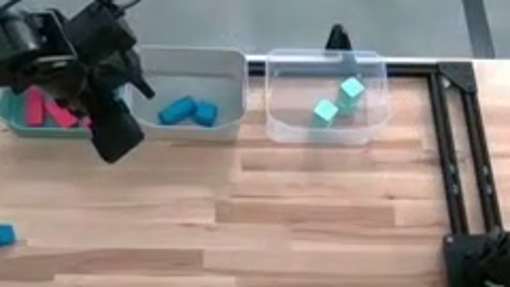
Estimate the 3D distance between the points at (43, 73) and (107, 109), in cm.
15.6
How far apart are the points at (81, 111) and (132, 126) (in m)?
0.074
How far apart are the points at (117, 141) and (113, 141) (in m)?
0.006
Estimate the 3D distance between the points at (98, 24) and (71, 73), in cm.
7.0
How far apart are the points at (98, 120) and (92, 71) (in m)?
0.067
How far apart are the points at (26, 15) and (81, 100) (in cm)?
14.0
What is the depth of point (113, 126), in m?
0.860
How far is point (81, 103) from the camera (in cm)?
85.4
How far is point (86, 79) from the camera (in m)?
0.834
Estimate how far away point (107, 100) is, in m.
0.889
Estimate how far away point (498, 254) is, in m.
0.890
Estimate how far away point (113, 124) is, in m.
0.861
